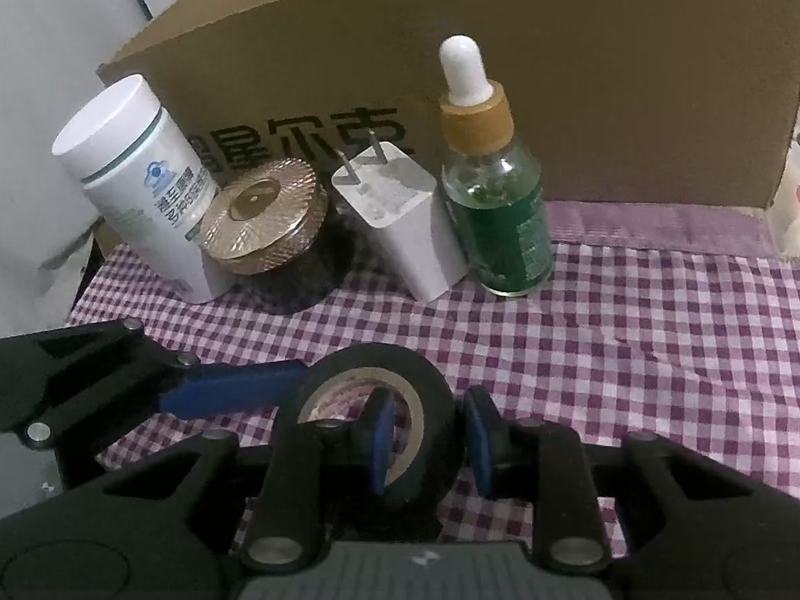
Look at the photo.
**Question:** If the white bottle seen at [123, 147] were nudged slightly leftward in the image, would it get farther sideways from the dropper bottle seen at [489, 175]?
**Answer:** yes

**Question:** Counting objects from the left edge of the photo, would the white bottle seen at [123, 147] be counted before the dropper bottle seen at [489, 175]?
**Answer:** yes

